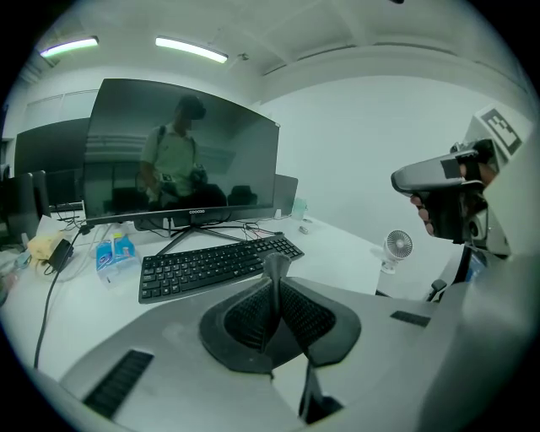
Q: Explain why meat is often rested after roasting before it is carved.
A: Resting lets the juices settle back through the meat so that less runs out when it is cut.
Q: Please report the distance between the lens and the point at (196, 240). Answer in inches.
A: 14.8
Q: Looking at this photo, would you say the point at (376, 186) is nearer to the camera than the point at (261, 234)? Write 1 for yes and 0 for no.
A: 0
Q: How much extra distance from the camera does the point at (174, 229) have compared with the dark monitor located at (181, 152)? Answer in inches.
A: 5.2
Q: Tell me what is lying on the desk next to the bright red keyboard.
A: The keyboard is actually black, and a clear plastic package with a blue label lies next to it.
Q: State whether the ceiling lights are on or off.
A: The ceiling lights are on.
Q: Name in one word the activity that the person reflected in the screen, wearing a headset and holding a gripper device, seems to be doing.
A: Teleoperation
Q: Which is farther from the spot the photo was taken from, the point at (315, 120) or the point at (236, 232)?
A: point at (315, 120)
